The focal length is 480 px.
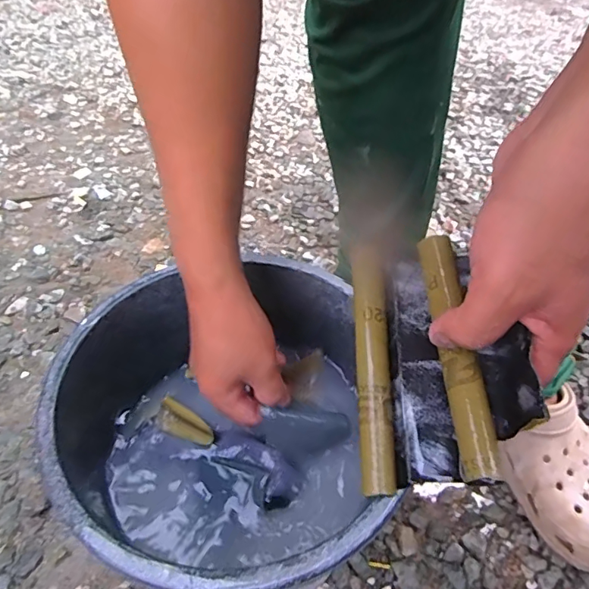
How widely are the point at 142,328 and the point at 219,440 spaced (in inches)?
4.68

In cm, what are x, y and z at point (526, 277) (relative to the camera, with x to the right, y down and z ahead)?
(9.6, -0.7, 20.0)

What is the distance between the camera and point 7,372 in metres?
0.61

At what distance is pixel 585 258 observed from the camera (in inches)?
7.86

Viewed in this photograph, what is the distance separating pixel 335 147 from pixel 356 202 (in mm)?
63

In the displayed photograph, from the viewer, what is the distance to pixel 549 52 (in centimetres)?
153.0

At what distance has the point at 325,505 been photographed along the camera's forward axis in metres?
0.40

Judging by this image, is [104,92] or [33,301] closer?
[33,301]

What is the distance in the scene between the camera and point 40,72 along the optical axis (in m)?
1.30

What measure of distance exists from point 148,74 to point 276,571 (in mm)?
288

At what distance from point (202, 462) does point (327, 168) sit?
2.411 feet

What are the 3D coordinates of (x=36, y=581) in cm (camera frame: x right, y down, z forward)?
(-24.1, 26.9, 45.4)

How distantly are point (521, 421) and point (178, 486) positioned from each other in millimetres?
287

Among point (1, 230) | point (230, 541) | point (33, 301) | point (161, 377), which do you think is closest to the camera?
point (230, 541)

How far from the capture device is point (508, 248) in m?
0.20

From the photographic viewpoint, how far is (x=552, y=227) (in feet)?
0.64

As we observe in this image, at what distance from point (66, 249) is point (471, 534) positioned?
2.297 feet

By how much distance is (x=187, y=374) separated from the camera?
482 millimetres

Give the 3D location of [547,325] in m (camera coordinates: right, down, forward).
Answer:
(0.116, 0.014, 0.221)

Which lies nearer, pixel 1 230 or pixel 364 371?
pixel 364 371

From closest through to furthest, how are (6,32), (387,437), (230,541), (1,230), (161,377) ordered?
1. (387,437)
2. (230,541)
3. (161,377)
4. (1,230)
5. (6,32)

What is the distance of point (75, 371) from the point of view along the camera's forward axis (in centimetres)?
35.9

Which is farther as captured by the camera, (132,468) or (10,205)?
(10,205)
